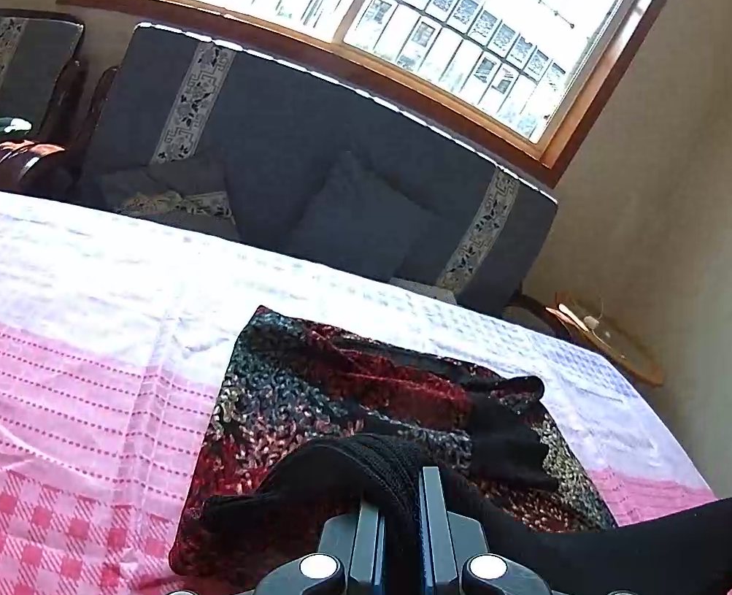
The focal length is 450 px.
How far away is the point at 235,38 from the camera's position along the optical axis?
47.97 inches

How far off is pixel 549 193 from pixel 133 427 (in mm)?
1752

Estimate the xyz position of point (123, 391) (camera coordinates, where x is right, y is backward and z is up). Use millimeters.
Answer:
(-188, -305, -66)

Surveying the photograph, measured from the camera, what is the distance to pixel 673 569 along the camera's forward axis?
0.201 metres

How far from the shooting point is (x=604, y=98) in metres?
1.517

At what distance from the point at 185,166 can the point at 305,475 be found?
4.164 feet

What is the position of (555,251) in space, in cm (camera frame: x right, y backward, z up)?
(80.3, -180.8, 21.5)

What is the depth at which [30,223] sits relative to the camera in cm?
42.1

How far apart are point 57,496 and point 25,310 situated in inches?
7.58

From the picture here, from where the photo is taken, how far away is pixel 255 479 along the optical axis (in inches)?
11.42

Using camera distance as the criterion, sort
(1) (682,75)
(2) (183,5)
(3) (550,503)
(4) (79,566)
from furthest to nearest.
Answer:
(1) (682,75)
(2) (183,5)
(3) (550,503)
(4) (79,566)

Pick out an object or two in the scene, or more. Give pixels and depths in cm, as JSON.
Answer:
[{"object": "dark blue sofa", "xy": [325, 160], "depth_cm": 129.1}, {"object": "small round side table", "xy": [609, 342], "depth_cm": 140.3}, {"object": "knit sweater", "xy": [325, 393], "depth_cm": 39.7}]

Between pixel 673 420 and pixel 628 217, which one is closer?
pixel 673 420

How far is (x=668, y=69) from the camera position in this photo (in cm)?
147.2

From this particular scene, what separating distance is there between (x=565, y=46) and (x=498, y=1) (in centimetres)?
36.3

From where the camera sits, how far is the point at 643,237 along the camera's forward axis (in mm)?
1860

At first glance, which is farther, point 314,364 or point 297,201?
point 297,201

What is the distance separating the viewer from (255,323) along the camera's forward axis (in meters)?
0.420
